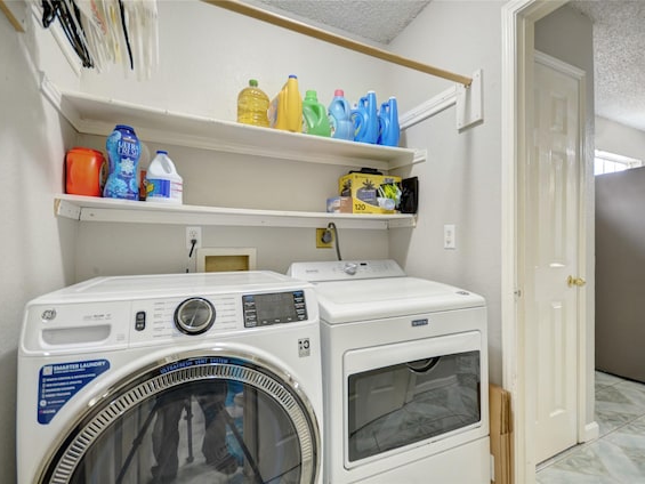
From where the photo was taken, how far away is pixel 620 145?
12.7 feet

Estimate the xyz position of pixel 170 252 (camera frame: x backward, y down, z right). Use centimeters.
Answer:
(-159, 5, -73)

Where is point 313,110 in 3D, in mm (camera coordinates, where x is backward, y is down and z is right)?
(-1664, -676, -43)

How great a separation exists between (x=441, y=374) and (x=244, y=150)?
1403mm

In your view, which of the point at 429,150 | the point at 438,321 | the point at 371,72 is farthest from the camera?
the point at 371,72

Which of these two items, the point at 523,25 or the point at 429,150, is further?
the point at 429,150

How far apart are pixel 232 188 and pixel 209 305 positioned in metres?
0.95

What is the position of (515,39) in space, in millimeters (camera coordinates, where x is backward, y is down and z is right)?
(-1290, -825, 789)

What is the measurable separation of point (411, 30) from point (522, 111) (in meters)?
1.04

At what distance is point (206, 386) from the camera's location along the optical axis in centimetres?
87

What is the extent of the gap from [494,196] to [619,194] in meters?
2.33

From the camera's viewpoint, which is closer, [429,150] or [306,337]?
[306,337]

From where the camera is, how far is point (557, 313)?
176 centimetres

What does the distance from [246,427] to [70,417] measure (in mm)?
412

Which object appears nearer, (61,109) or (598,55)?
(61,109)

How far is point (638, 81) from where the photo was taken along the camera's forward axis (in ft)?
9.13

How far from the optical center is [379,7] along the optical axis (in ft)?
6.07

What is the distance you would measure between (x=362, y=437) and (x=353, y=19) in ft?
7.18

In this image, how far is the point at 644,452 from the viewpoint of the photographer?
5.72 feet

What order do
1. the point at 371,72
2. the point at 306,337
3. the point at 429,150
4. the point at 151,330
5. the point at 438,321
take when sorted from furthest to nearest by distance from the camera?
the point at 371,72, the point at 429,150, the point at 438,321, the point at 306,337, the point at 151,330

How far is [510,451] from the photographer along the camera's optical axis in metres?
1.26

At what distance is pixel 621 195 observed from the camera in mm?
2731

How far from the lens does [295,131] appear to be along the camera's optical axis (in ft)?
5.08
